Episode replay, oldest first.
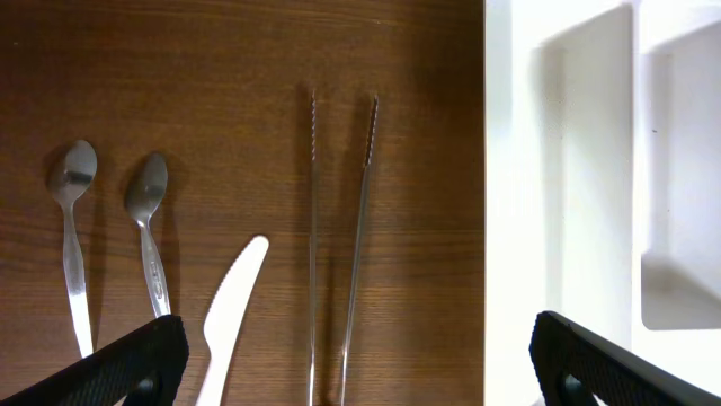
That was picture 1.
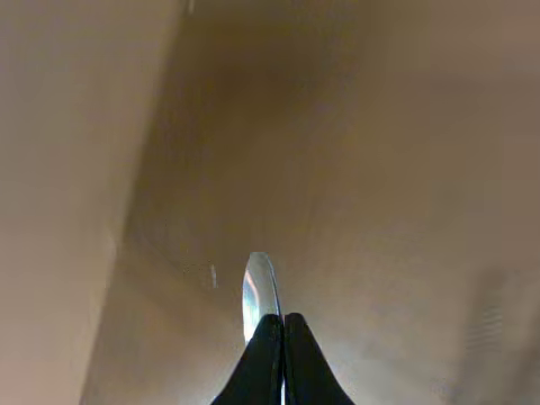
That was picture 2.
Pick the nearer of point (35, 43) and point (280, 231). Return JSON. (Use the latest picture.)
{"result": "point (280, 231)"}
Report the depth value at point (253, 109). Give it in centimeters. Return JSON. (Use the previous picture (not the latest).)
{"result_cm": 24.1}
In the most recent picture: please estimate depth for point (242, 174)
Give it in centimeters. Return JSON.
{"result_cm": 40.0}
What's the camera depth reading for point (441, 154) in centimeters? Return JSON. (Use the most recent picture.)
{"result_cm": 26.8}
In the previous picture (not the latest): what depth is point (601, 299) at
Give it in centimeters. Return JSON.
{"result_cm": 23.0}
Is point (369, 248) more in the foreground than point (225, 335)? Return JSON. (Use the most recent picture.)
{"result": true}
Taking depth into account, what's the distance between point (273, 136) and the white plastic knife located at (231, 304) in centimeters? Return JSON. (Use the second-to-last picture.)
{"result_cm": 11.4}
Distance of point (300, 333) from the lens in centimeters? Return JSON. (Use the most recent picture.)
{"result_cm": 7.9}
